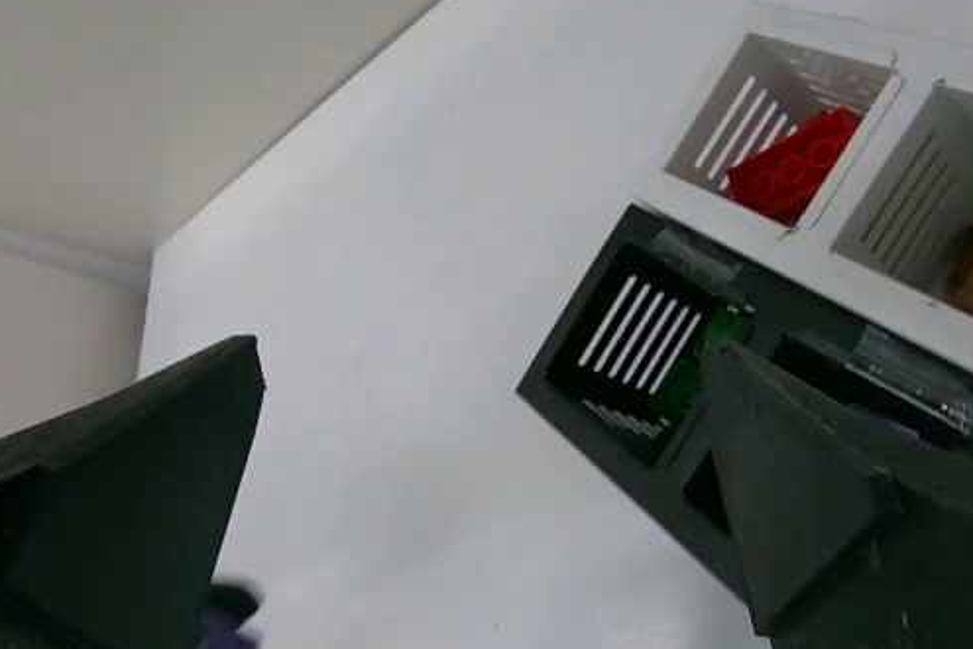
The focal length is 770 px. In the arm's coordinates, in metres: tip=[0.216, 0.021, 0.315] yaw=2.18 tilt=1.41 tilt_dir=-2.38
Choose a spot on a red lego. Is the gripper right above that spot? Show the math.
Red lego: pixel (777, 181)
Spot straight below the gripper: (943, 528)
Offset right in the image ≈ -0.012 m
Offset up in the image ≈ 0.146 m
Image right, in the arm's axes = (cos(yaw), sin(yaw)) = (cos(2.18), sin(2.18)) = (-0.572, 0.820)
Image up, in the arm's axes = (-sin(yaw), cos(yaw)) = (-0.820, -0.572)
Move = offset right * image right + offset up * image up = -0.012 * (-0.572, 0.820) + 0.146 * (-0.820, -0.572) = (-0.113, -0.093) m
New position = tip + move = (0.216, 0.021) + (-0.113, -0.093) = (0.103, -0.072) m
Distance to move = sqrt((-0.113)^2 + (-0.093)^2) = 0.146 m
Lined up (within 0.02 m)? 0.146 >= 0.02, so no
